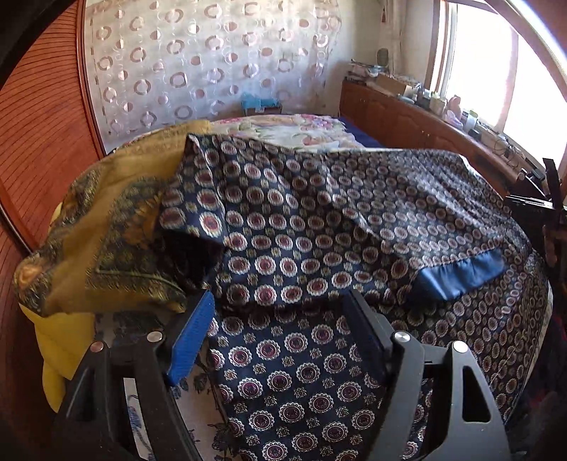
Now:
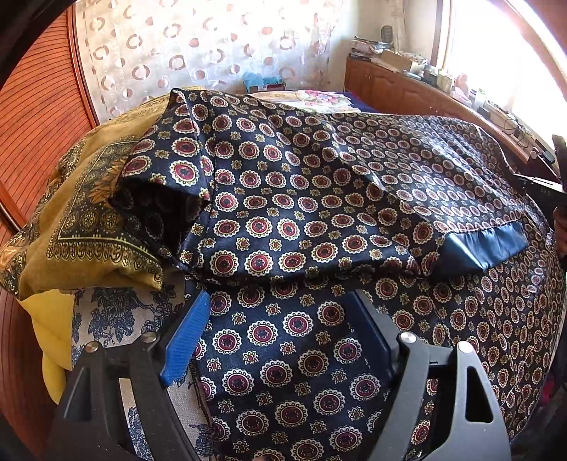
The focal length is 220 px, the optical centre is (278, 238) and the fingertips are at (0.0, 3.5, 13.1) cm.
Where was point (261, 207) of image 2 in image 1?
[266, 247]
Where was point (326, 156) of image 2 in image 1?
[321, 200]
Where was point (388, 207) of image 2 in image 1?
[371, 246]
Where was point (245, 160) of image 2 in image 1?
[251, 203]
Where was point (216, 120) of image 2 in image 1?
[227, 166]
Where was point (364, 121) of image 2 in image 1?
[356, 160]
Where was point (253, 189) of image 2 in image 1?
[259, 230]
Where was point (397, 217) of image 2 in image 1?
[378, 255]
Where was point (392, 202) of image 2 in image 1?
[375, 242]
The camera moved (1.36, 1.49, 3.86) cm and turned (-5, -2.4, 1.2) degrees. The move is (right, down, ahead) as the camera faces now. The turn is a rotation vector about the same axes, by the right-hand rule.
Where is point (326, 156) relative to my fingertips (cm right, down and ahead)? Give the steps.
Match in image 1: (321, 200)
Lens distortion: too large to triangulate
Depth by eye ≈ 17.8 cm
Right of the camera ≈ 4.2 cm
Down from the camera ≈ -7.1 cm
Offset = (right, down, depth) - fingertips = (4.2, -7.1, 17.8) - (0.0, 3.5, 13.1) = (4.2, -10.6, 4.7) cm
Between the fingers? no
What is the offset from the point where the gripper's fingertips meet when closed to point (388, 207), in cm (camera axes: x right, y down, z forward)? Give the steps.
Match in image 1: (371, 246)
Lens distortion: too large to triangulate
Depth by eye ≈ 14.7 cm
Right of the camera ≈ 8.1 cm
Down from the camera ≈ -2.3 cm
Offset = (right, down, depth) - fingertips = (8.1, -2.3, 14.7) - (0.0, 3.5, 13.1) = (8.1, -5.8, 1.6) cm
Between the fingers? no
